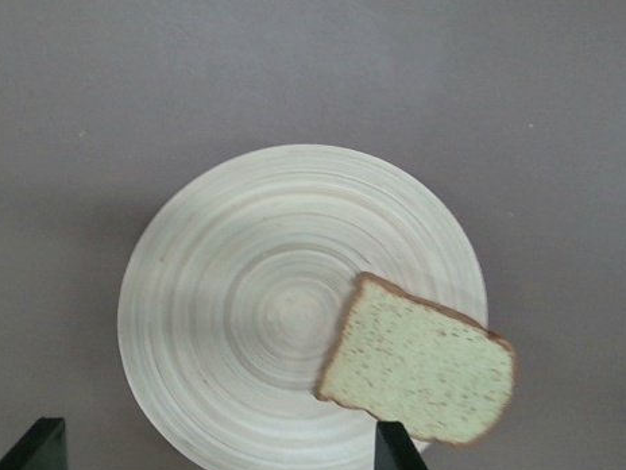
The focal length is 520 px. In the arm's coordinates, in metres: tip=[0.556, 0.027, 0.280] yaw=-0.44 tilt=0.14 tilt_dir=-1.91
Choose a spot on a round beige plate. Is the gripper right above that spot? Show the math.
Round beige plate: pixel (235, 291)
Where the gripper would land: (238, 235)
Offset right in the picture ≈ -0.004 m
Offset up in the picture ≈ -0.050 m
Picture right, in the arm's axes = (cos(yaw), sin(yaw)) = (cos(-0.44), sin(-0.44)) = (0.905, -0.426)
Picture up, in the arm's axes = (-sin(yaw), cos(yaw)) = (0.426, 0.905)
Move = offset right · picture right + offset up · picture up = -0.004 · (0.905, -0.426) + (-0.050) · (0.426, 0.905) = (-0.025, -0.044) m
Target = tip + move = (0.556, 0.027) + (-0.025, -0.044) = (0.531, -0.017) m
Length of the move = √((-0.025)² + (-0.044)²) = 0.051 m
Lined up (within 0.02 m)? 0.051 ≥ 0.02, so no
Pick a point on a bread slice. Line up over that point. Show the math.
Bread slice: pixel (412, 361)
Where the gripper would land: (238, 235)
Offset right in the picture ≈ 0.138 m
Offset up in the picture ≈ -0.101 m
Picture right, in the arm's axes = (cos(yaw), sin(yaw)) = (cos(-0.44), sin(-0.44)) = (0.905, -0.426)
Picture up, in the arm's axes = (-sin(yaw), cos(yaw)) = (0.426, 0.905)
Move = offset right · picture right + offset up · picture up = 0.138 · (0.905, -0.426) + (-0.101) · (0.426, 0.905) = (0.082, -0.150) m
Target = tip + move = (0.556, 0.027) + (0.082, -0.150) = (0.638, -0.123) m
Length of the move = √(0.082² + (-0.150)²) = 0.171 m
Lined up before moving (within 0.02 m)? 0.171 ≥ 0.02, so no
